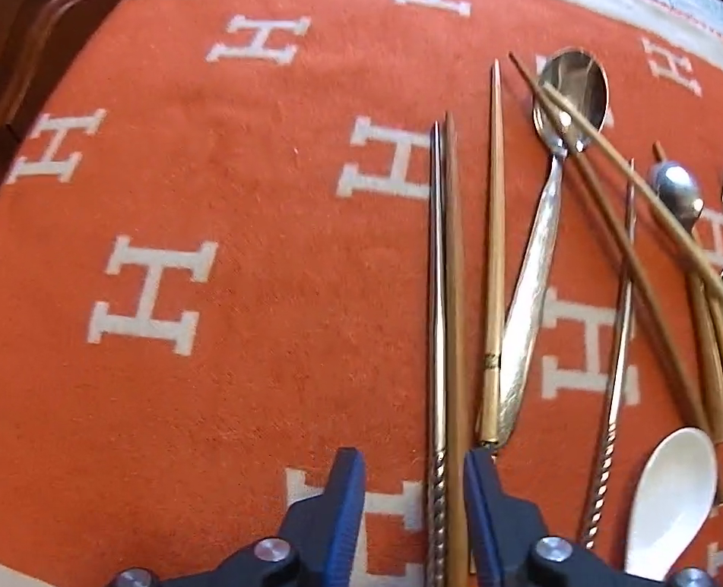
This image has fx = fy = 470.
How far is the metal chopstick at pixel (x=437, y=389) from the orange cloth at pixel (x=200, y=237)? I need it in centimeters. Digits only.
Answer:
10.9
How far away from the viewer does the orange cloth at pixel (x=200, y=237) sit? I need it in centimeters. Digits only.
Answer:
17.9
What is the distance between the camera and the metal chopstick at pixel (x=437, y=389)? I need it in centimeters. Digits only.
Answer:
16.0
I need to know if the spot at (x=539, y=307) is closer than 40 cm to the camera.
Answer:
yes
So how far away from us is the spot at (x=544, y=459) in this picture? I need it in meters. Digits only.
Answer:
0.154
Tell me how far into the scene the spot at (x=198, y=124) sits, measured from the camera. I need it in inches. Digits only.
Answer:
7.9
